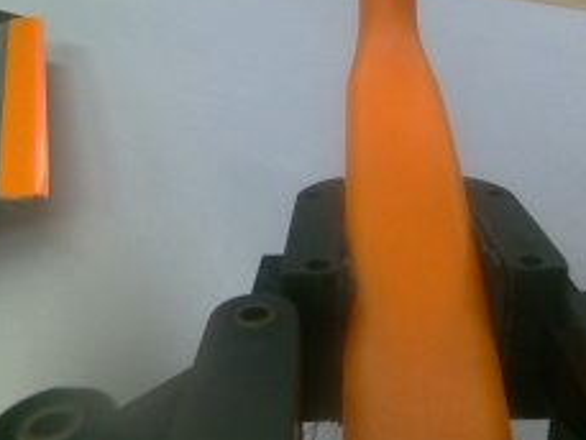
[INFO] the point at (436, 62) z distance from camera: 29cm
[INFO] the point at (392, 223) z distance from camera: 9cm
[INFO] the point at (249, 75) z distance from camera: 31cm
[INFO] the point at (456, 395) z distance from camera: 7cm
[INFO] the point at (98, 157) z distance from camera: 27cm
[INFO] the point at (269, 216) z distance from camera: 23cm
